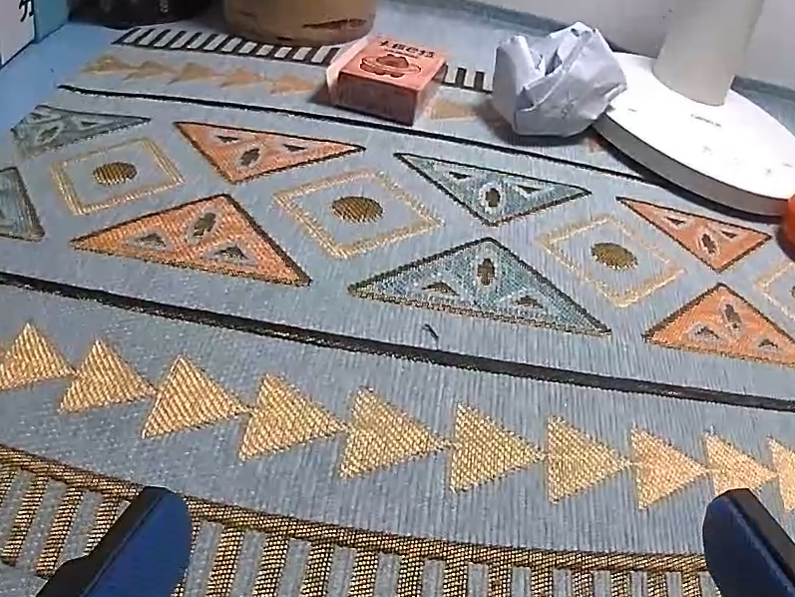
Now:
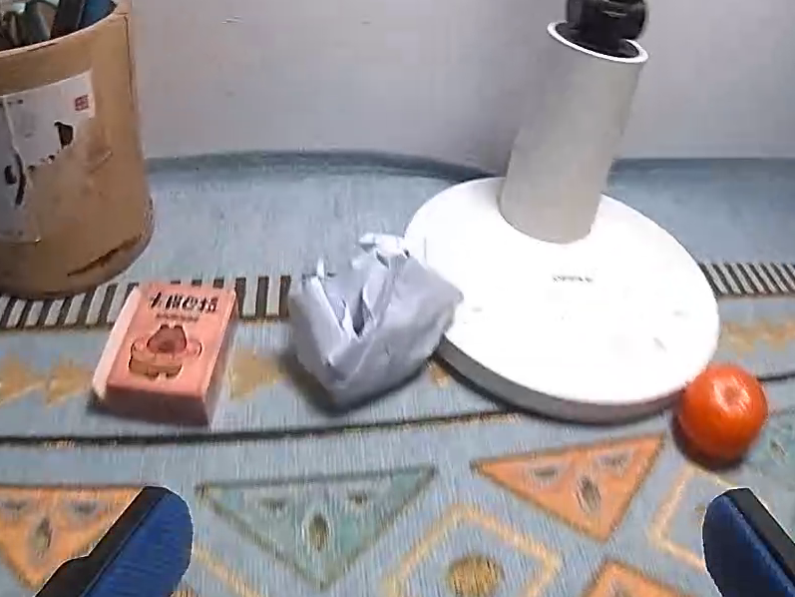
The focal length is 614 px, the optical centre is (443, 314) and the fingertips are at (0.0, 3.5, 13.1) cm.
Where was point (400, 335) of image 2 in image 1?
[579, 87]
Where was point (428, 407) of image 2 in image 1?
[586, 160]
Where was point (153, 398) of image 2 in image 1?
[377, 85]
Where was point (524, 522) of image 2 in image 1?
[656, 240]
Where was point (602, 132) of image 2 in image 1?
[741, 14]
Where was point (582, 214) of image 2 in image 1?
[719, 82]
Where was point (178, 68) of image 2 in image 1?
out of view
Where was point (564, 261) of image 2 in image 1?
[700, 110]
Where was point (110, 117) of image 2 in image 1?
out of view
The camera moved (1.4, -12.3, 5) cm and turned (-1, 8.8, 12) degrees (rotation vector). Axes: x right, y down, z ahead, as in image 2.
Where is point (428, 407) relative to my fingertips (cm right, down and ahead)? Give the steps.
Same point in image 1: (586, 160)
Lens distortion: small
Without the rotation = (586, 160) rotated by (1, -8.8, -12) degrees = (455, 135)
Shift in y = 135 - 407 = -272 px
Pixels from centre = 135 - 314 = -179 px
Depth = (focal length * move down - pixels from centre * move ahead) / shift = (614 * (-12.3) - (-179) * 5) / (-272) = (-7552.2 - (-895)) / (-272) = -6657.2 / (-272) = 24.5 cm
Right of the camera = (x - centre x) * depth / focal length = (428 - 443) * 24.5 / 614 = -0.6 cm
Down from the camera = (y - centre y) * depth / focal length = (407 - 314) * 24.5 / 614 = 3.7 cm
From the fingertips = (right, down, depth) - fingertips = (-0.6, 3.7, 24.5) - (0.0, 3.5, 13.1) = (-0.6, 0.2, 11.4) cm
Between the fingers? no
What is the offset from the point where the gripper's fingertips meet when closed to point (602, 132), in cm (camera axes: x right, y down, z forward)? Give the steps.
Same point in image 1: (741, 14)
Lens distortion: too large to triangulate
Estimated depth: about 26.0 cm
Right of the camera: about 7.2 cm
Down from the camera: about -8.2 cm
From the fingertips = (right, down, depth) - fingertips = (7.2, -8.2, 26.0) - (0.0, 3.5, 13.1) = (7.2, -11.7, 12.9) cm
Between the fingers? no
